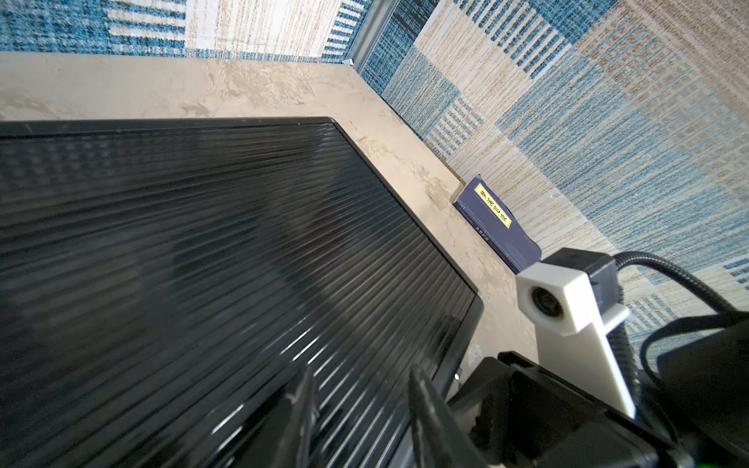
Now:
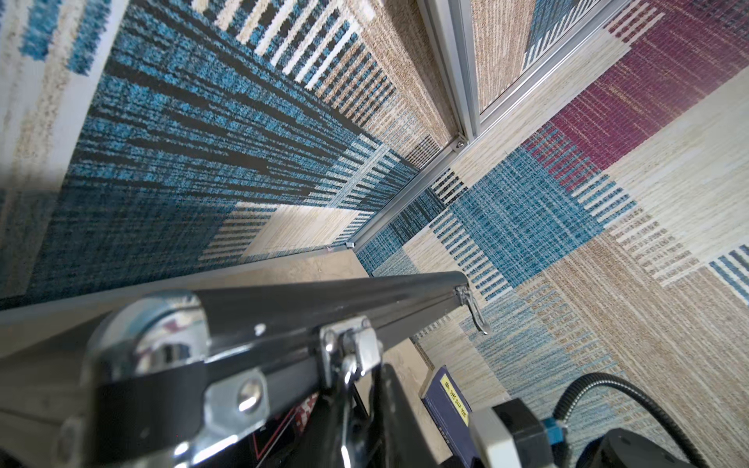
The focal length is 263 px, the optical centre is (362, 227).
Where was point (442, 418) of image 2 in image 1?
[479, 219]
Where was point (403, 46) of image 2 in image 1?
out of view
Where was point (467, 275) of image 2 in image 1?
[505, 51]
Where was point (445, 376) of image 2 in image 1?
[480, 185]
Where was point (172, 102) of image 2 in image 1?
out of view
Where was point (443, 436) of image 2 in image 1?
[481, 234]
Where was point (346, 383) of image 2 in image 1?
moved
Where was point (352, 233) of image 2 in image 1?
[346, 41]
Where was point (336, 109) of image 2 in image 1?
out of view
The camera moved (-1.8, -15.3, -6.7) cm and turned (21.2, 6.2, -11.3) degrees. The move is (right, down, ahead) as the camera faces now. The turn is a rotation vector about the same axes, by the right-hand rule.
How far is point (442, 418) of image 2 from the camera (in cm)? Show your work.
Same point in image 1: (479, 219)
Lens distortion: small, but non-square pixels can throw off triangulation
Depth ≈ 48.8 cm
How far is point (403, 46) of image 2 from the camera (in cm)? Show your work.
Same point in image 1: out of view, so can't triangulate
Depth ≈ 26.9 cm
